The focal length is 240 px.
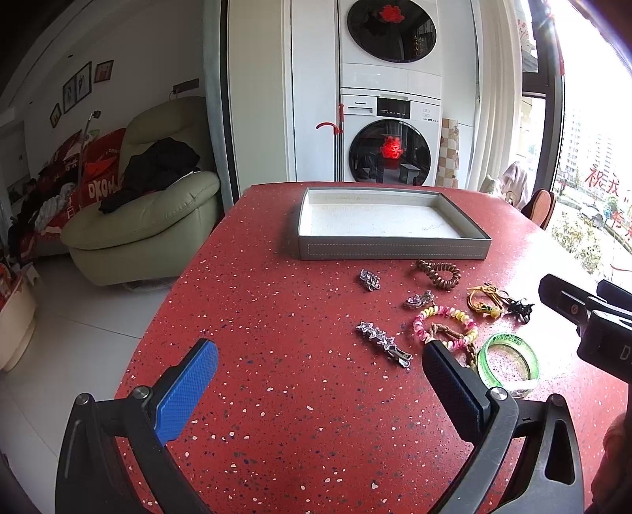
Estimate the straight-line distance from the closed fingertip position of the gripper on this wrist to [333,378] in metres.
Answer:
0.080

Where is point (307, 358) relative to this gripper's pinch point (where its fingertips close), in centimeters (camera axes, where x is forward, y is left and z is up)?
(7.4, 0.9, -4.2)

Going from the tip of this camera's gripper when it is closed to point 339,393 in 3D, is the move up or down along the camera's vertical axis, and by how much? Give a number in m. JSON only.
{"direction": "down", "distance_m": 0.063}

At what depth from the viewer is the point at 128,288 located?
109.6 centimetres

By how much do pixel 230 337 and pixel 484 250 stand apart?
0.362 meters

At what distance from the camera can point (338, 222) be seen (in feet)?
1.339

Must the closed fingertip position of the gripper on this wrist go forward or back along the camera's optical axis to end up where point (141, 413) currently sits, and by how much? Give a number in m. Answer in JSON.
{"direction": "back", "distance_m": 0.079}

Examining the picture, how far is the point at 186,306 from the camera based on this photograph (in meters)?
0.261

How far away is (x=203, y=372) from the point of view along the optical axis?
92 mm

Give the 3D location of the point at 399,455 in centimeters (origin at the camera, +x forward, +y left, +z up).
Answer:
(12.9, -5.7, -13.1)

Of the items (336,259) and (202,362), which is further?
(336,259)

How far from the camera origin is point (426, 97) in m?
1.018

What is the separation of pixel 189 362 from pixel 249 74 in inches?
46.16

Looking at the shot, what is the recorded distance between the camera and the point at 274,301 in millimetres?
265

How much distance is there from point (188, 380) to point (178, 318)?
198 millimetres

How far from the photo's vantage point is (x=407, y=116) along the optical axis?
1.101m

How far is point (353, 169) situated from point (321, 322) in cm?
126.4

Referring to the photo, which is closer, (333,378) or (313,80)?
(333,378)

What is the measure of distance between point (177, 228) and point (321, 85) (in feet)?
3.424

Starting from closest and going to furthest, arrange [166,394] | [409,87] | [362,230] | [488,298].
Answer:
[166,394], [488,298], [362,230], [409,87]

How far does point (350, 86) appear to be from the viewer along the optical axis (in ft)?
3.365

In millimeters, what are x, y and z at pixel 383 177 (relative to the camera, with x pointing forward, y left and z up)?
(1334, -383, 547)

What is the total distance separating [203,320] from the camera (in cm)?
24.4

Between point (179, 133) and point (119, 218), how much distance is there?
0.674m

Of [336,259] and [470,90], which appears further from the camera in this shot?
[470,90]

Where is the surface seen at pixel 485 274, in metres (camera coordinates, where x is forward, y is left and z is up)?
(0.290, -0.238, -0.006)

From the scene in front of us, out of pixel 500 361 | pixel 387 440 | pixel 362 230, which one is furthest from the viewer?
pixel 362 230
